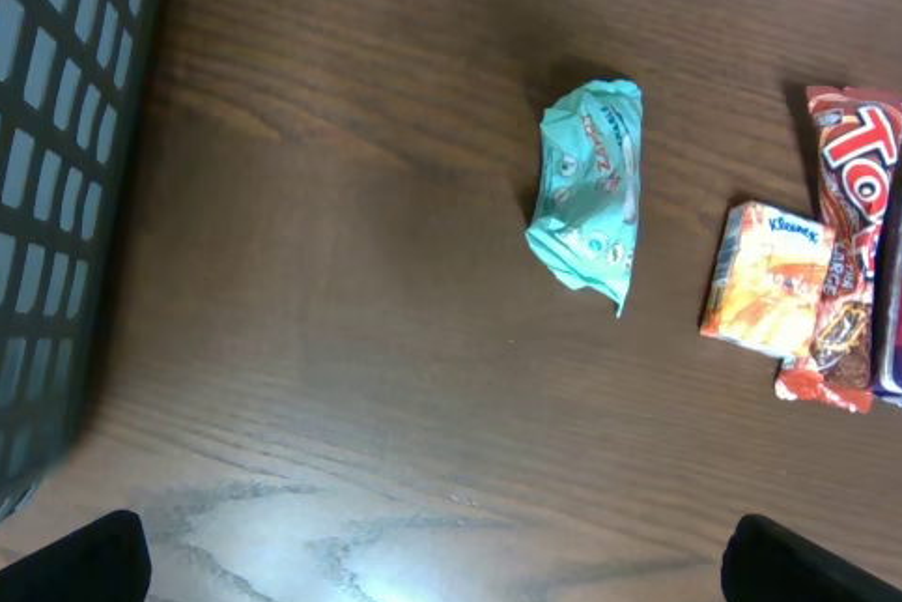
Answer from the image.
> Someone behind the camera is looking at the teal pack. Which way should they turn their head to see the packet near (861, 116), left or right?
right
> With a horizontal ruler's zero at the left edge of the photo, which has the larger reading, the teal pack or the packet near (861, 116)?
the packet
